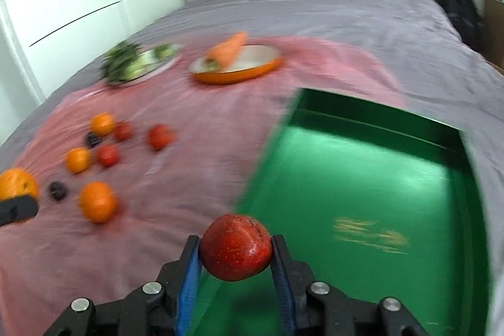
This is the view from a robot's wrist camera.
teleop here, will the red fruit fit between the pads at 0.01 m open?
a. Yes b. No
Answer:
b
what is distance of the green tray to the camera
a. 0.290 m b. 0.192 m
Answer:
b
